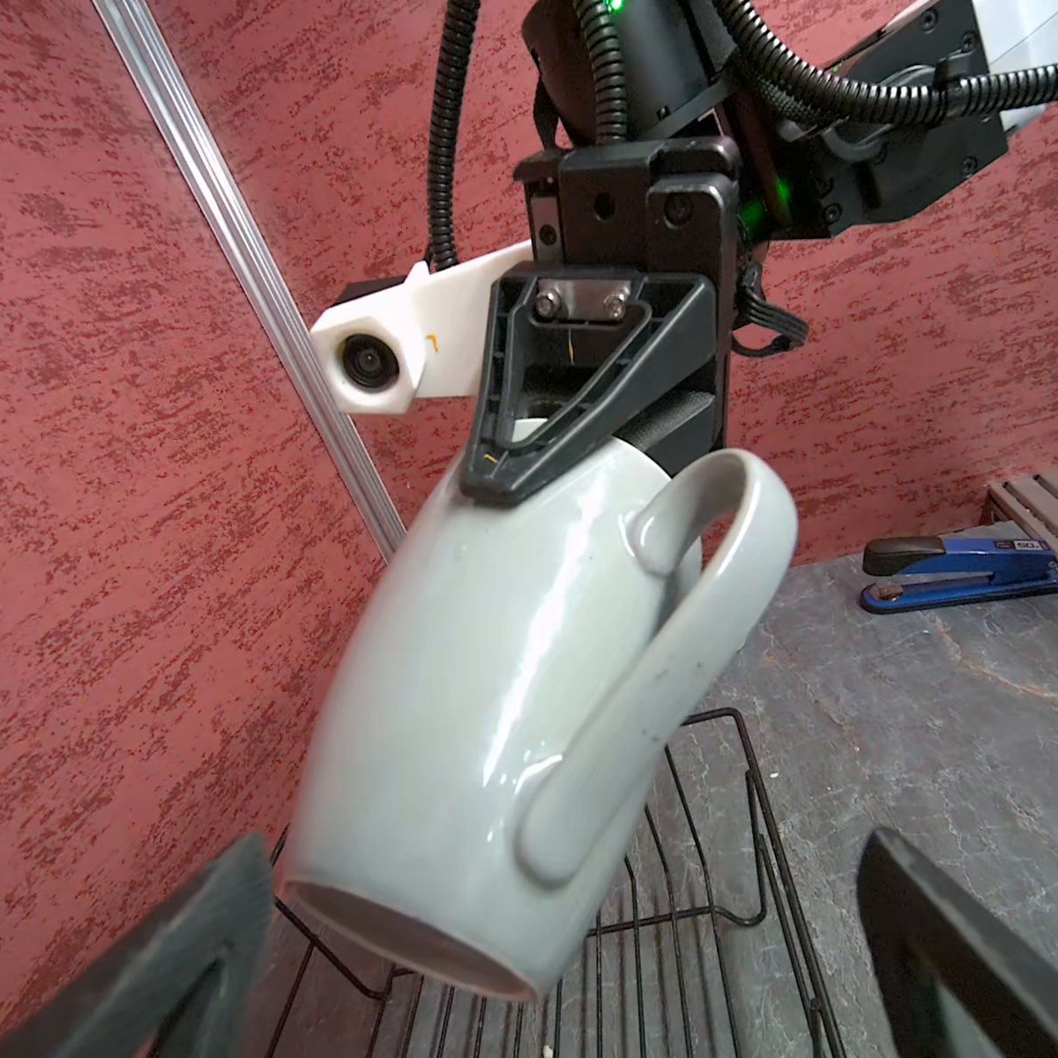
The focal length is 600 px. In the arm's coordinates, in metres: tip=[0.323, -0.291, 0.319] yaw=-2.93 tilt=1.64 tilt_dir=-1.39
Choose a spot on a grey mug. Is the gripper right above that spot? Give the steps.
Grey mug: pixel (518, 697)
Going straight down, the gripper lands at: (563, 860)
Error right in the picture ≈ -0.001 m
Error up in the picture ≈ 0.018 m
Picture right, in the arm's axes = (cos(yaw), sin(yaw)) = (cos(-2.93), sin(-2.93)) = (-0.978, -0.210)
Picture up, in the arm's axes = (-sin(yaw), cos(yaw)) = (0.210, -0.978)
Move = error right · picture right + error up · picture up = -0.001 · (-0.978, -0.210) + 0.018 · (0.210, -0.978) = (0.005, -0.017) m
Goal = tip + move = (0.323, -0.291) + (0.005, -0.017) = (0.328, -0.308) m
Length of the move = √(0.005² + (-0.017)²) = 0.018 m
Lined up (within 0.02 m)? 0.018 < 0.02, so yes
